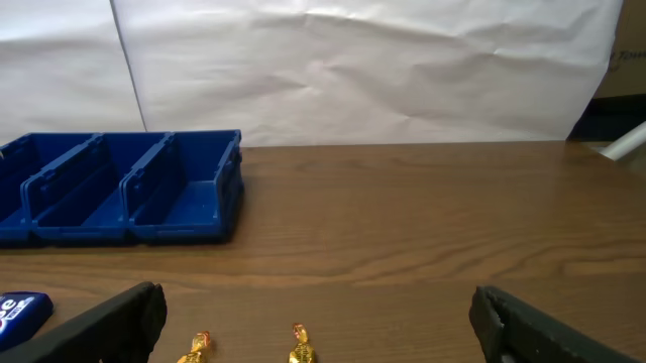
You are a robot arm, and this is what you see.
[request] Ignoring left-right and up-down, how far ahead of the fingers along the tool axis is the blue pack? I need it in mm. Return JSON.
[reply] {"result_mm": 114}
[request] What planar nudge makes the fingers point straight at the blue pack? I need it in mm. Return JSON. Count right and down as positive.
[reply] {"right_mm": -248, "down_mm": 145}
